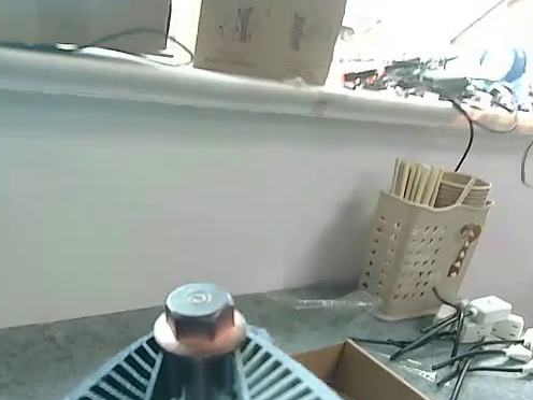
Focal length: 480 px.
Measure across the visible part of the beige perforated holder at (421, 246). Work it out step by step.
Actual size: about 14.5 cm
Edges: (367, 245), (467, 266)
Apparent size = sqrt((467 - 367)^2 + (266 - 245)^2) = 102 px
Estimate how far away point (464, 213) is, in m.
0.629
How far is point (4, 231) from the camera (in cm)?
47.4
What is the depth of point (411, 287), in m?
0.643
